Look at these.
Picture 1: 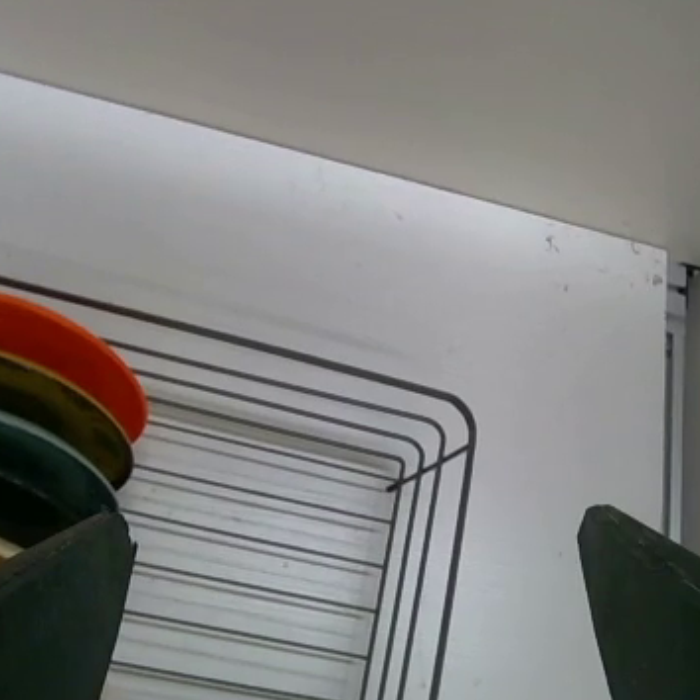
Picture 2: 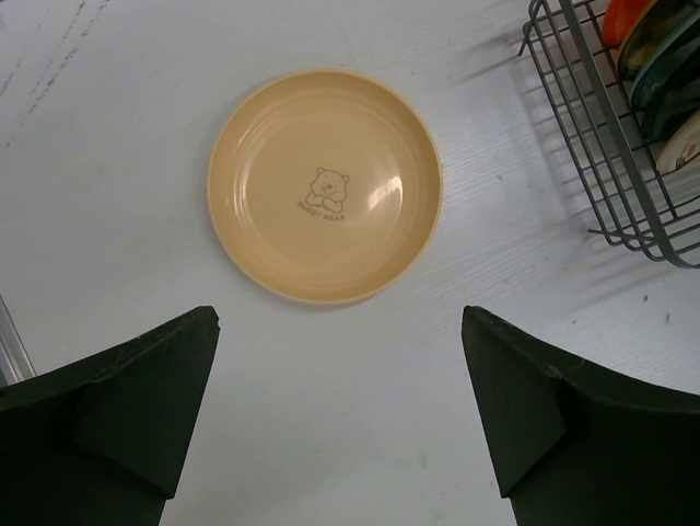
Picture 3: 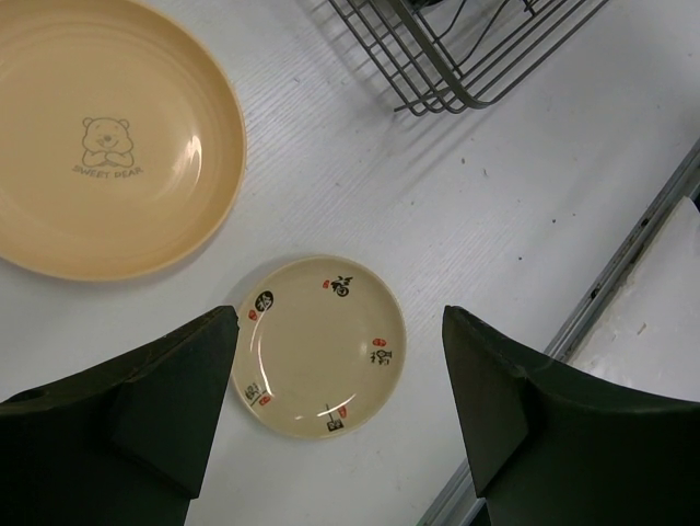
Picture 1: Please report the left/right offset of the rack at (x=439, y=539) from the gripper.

right by 1.9 inches

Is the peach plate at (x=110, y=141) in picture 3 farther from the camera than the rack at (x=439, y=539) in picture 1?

no

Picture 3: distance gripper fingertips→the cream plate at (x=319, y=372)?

9.2 inches

